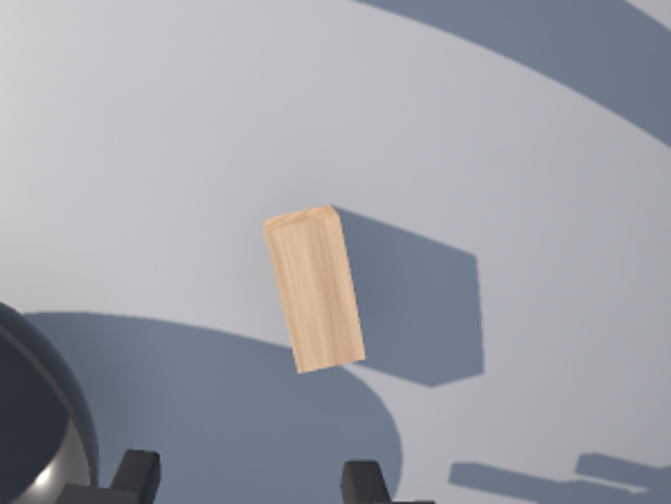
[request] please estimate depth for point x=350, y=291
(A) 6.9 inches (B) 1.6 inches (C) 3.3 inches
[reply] A
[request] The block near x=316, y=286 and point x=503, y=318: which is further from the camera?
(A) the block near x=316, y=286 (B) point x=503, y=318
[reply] B
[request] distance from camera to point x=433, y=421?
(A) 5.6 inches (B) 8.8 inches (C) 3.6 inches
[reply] B
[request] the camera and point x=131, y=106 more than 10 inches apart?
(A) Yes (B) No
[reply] B
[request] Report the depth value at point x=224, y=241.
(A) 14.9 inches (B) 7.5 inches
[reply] B
